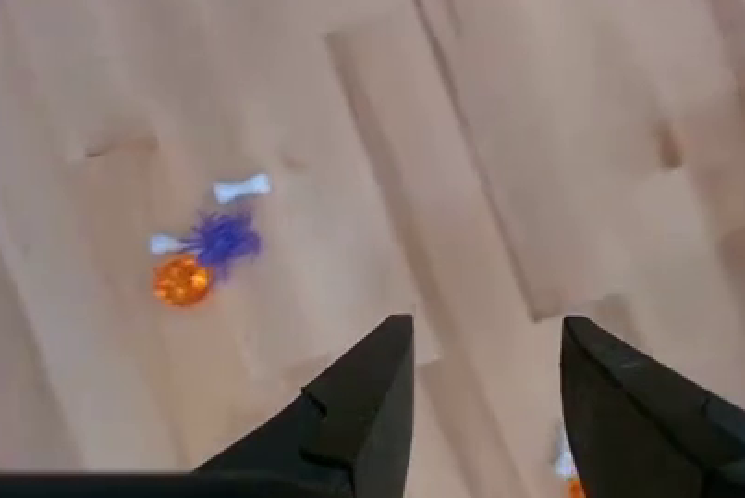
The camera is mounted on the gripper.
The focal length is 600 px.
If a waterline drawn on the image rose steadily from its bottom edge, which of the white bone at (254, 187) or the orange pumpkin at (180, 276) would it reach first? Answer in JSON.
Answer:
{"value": "the orange pumpkin"}
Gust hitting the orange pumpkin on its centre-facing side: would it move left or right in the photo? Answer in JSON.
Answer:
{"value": "left"}
